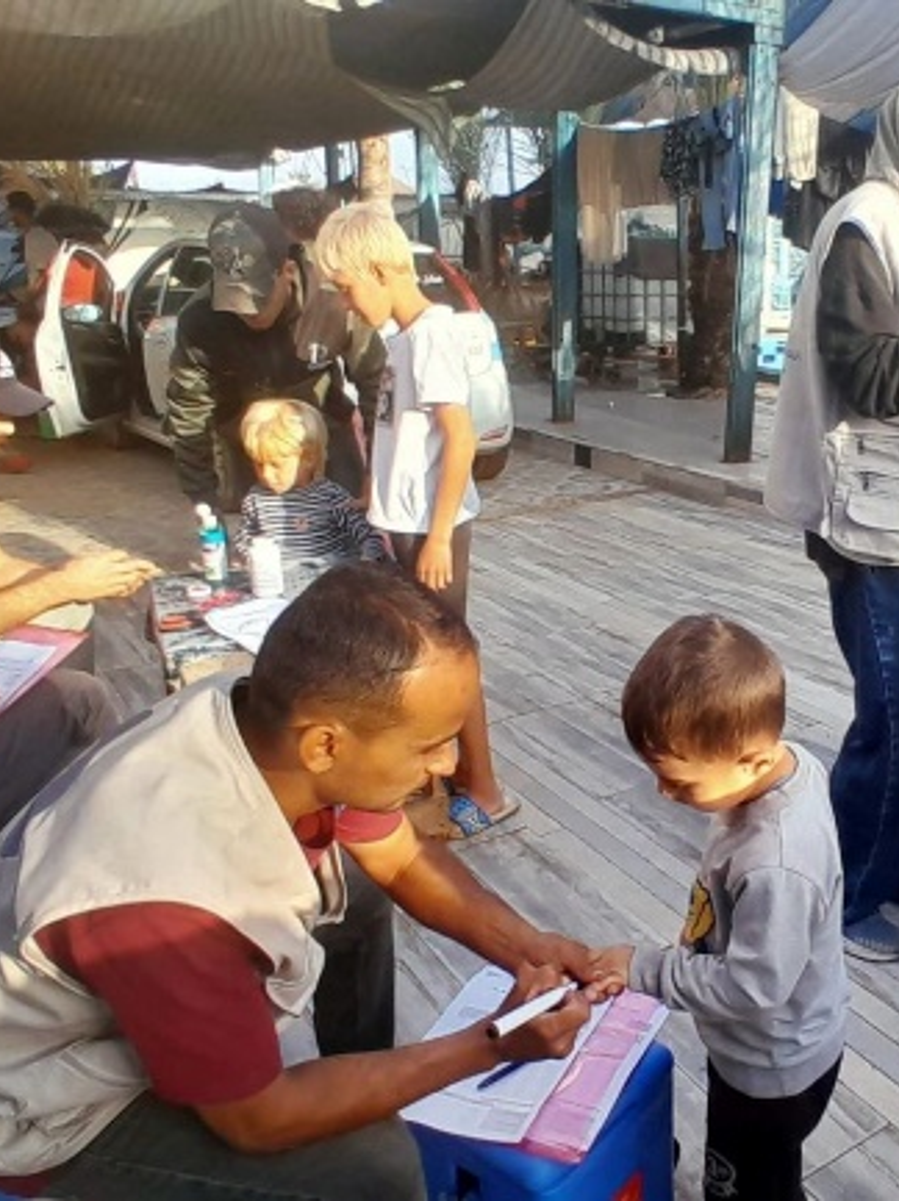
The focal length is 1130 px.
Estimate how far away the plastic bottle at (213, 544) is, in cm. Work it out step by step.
Edge pixels: (208, 504), (218, 586)
Actual span ≈ 22.7 cm
Span in the image = √((218 − 208)² + (586 − 504)²) = 83 px
Distance = focal length × actual span ÷ span in the image = 1130 × 22.7 ÷ 83 = 309.0 cm
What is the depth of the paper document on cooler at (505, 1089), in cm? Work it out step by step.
Edge pixels: (402, 1116), (609, 1004)
Actual span ≈ 30.6 cm
Span in the image = √((609 − 402)² + (1116 − 1004)²) = 235 px
Distance = focal length × actual span ÷ span in the image = 1130 × 30.6 ÷ 235 = 147.1 cm
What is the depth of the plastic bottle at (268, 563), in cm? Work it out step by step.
Edge pixels: (263, 536), (268, 598)
Actual span ≈ 16.2 cm
Span in the image = √((268 − 263)² + (598 − 536)²) = 62 px
Distance = focal length × actual span ÷ span in the image = 1130 × 16.2 ÷ 62 = 295.3 cm
